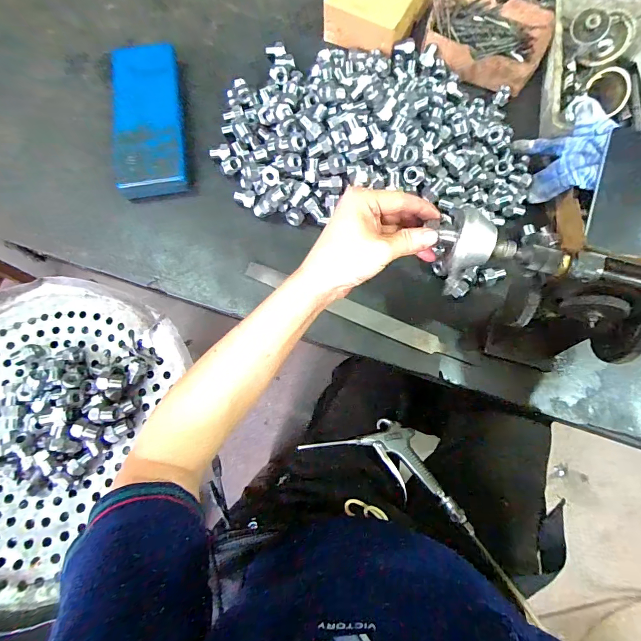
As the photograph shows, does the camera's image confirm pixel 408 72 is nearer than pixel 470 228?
No

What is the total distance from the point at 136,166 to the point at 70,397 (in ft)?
1.000

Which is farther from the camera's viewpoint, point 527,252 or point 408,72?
point 408,72

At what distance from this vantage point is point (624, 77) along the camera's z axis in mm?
498

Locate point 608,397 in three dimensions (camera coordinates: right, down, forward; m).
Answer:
(0.346, 0.093, 0.447)

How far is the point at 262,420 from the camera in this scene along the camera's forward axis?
0.998 meters

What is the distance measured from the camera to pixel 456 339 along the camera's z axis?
1.501ft

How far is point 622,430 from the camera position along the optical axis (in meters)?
0.442

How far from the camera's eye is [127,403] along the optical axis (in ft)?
1.517

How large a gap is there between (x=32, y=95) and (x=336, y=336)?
61.9 centimetres

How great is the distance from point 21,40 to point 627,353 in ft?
3.129

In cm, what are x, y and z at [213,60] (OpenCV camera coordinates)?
(-16.8, -40.9, 58.5)

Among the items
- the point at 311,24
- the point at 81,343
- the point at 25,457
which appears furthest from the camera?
the point at 311,24

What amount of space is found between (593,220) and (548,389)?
218mm

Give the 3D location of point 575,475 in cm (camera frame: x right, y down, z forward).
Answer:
(67.2, 40.9, 97.8)

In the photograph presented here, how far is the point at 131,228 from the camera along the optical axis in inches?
19.71

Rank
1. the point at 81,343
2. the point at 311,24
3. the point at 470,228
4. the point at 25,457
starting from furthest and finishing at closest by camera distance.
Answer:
the point at 311,24 > the point at 81,343 > the point at 25,457 > the point at 470,228

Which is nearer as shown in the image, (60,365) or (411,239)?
(411,239)

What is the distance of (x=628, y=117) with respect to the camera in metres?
0.510

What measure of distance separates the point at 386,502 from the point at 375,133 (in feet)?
1.545

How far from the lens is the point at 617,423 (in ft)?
1.454

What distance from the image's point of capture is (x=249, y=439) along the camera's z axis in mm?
961

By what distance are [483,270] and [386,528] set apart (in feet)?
1.139
